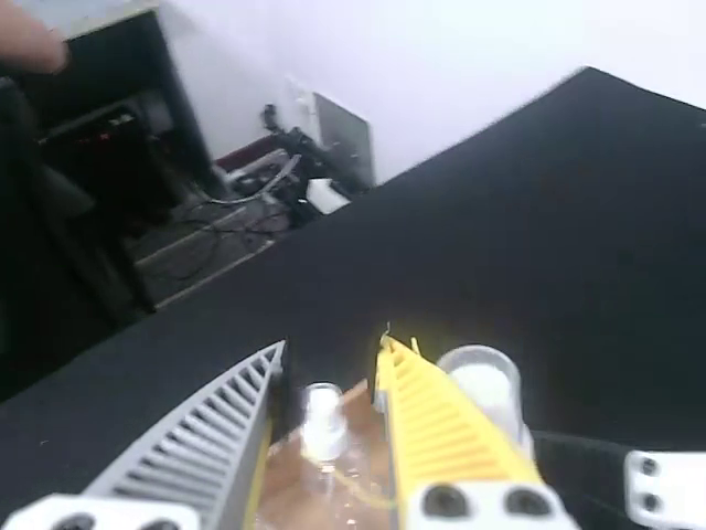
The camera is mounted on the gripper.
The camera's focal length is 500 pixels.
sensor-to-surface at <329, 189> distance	138.9 centimetres.
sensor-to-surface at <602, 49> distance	65.8 centimetres.
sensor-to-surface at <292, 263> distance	55.2 centimetres.
